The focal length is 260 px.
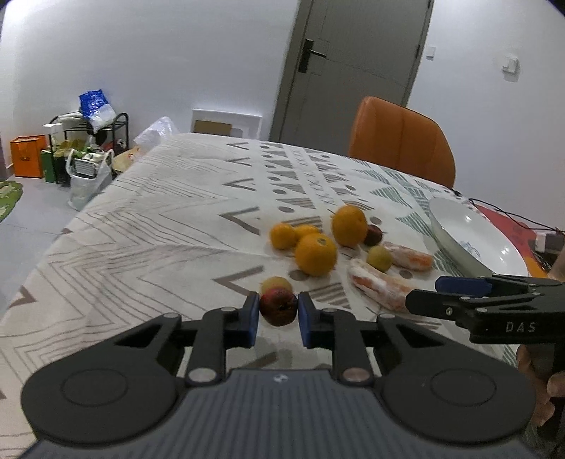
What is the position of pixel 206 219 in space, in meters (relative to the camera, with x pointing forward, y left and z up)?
(0.259, 0.075, 0.016)

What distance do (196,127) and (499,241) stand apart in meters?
1.664

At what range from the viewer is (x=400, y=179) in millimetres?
523

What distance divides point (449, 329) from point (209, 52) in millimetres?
1744

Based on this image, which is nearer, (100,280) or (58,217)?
(100,280)

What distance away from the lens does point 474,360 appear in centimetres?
5.4

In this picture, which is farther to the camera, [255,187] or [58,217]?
[58,217]

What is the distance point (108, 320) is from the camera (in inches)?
5.79

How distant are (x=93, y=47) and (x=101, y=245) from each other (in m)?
1.933

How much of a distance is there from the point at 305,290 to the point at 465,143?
135.1 cm

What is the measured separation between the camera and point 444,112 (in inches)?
46.36

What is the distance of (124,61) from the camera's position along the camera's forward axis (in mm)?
1219

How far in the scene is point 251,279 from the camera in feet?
0.698

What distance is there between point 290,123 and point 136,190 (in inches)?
59.92

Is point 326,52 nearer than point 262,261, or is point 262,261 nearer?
point 262,261

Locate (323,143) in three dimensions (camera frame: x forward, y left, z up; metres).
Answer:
(1.707, -0.298, 0.635)

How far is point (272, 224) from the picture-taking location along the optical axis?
0.274 metres

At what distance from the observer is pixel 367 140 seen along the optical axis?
713mm

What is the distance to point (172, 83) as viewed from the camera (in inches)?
54.26

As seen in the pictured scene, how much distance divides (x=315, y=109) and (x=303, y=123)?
121mm

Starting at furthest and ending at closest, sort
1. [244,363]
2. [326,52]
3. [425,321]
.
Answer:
[326,52] > [425,321] > [244,363]

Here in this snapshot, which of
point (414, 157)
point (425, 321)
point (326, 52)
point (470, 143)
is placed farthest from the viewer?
point (326, 52)

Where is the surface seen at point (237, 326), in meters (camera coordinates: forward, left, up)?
(0.096, 0.017, -0.035)
